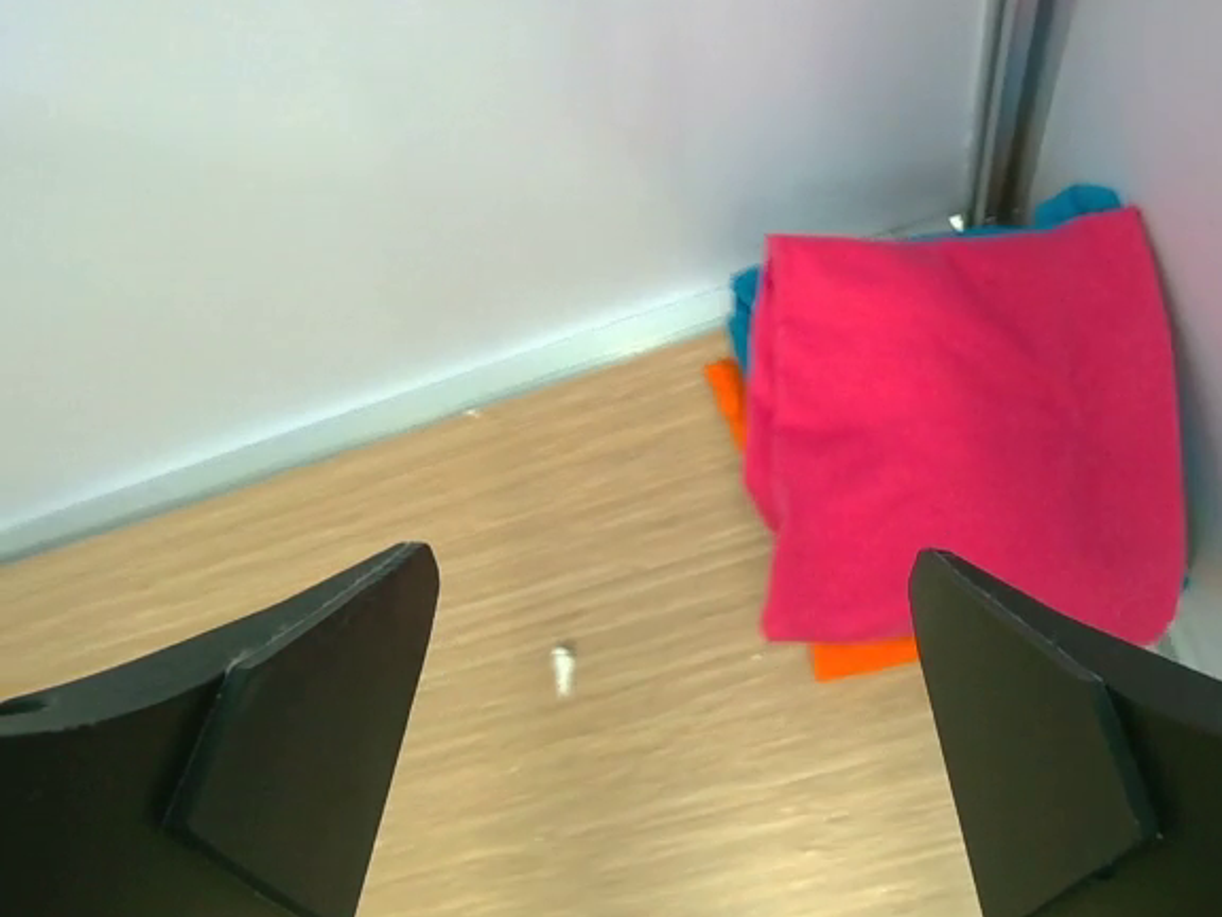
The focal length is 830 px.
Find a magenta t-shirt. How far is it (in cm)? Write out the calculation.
Pixel: (966, 436)
Edge pixels: (743, 455), (1178, 410)
Apparent span = √((1178 - 743)² + (455 - 410)²) = 437 px
Physical span ≈ 20.6 cm
Depth = focal length · physical span / apparent span = 830 · 20.6 / 437 = 39.1 cm
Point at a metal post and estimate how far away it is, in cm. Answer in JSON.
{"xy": [1019, 85], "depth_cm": 43.5}
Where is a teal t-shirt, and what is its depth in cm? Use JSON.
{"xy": [1083, 200], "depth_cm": 41.6}
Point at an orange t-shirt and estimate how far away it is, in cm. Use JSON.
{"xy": [860, 661], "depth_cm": 44.3}
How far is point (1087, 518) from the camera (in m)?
0.382
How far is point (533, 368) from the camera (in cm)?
58.5
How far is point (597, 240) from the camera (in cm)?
50.1
